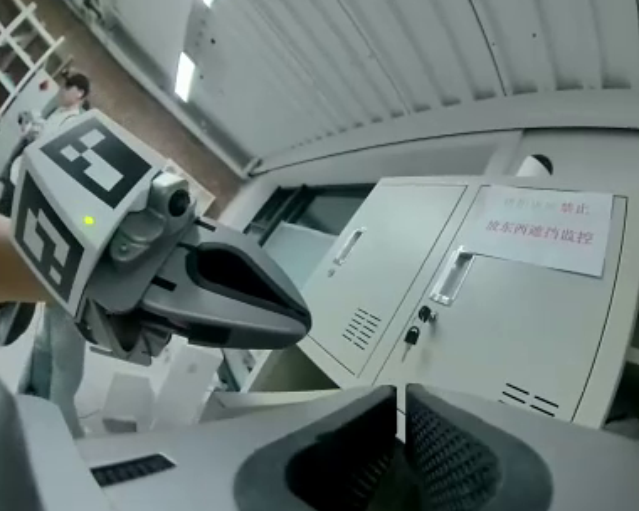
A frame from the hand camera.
> Give a pixel on the paper notice, and its distance along the optical axis in meters.
(545,232), 0.28m
